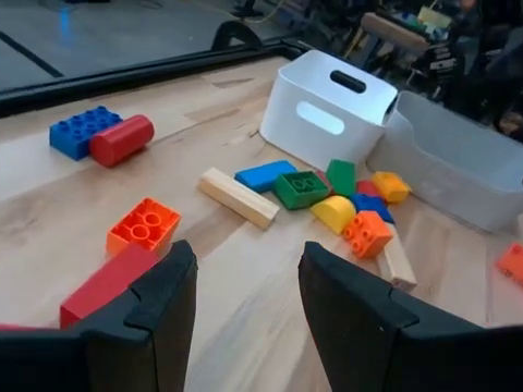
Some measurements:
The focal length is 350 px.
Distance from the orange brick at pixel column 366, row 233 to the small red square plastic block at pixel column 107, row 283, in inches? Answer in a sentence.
Taking depth into account, the small red square plastic block at pixel column 107, row 283 and the orange brick at pixel column 366, row 233 are 9.2 inches apart.

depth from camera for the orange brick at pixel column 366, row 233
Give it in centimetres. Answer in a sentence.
Looking through the camera, the orange brick at pixel column 366, row 233 is about 32.1 centimetres away.

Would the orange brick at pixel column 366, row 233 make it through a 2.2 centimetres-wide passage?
Nope

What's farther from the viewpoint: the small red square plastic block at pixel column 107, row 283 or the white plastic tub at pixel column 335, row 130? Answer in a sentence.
Out of the small red square plastic block at pixel column 107, row 283 and the white plastic tub at pixel column 335, row 130, the one further from the camera is the white plastic tub.

